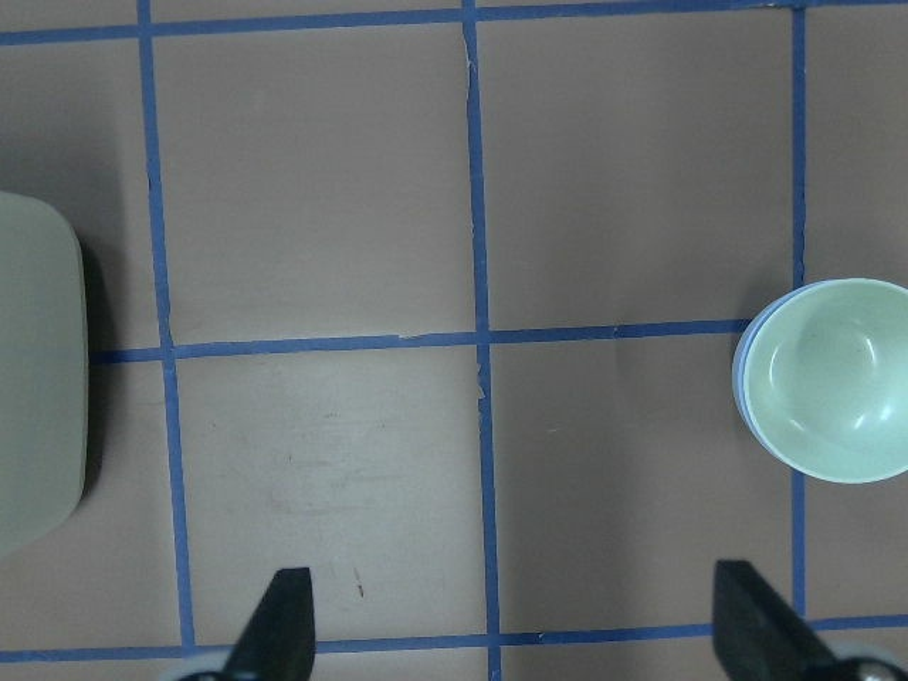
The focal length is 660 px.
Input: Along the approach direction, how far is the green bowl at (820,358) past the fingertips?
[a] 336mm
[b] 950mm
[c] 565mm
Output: [a]
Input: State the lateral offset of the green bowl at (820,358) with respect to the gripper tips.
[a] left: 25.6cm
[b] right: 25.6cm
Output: [b]
